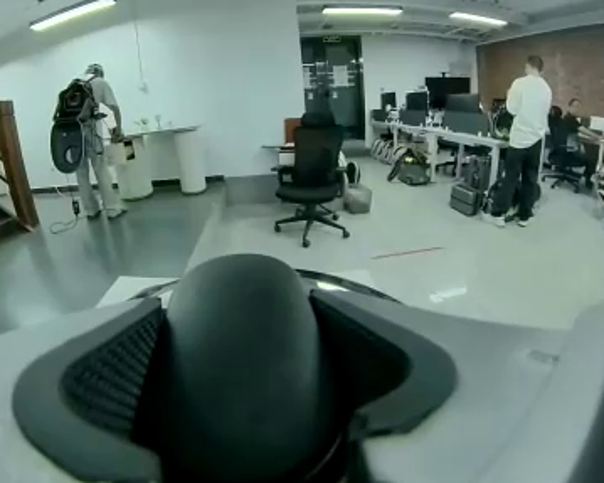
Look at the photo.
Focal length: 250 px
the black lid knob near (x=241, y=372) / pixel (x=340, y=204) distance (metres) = 2.90
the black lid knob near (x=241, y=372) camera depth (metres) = 0.09
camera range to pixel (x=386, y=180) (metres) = 3.78
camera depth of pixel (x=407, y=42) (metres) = 4.44
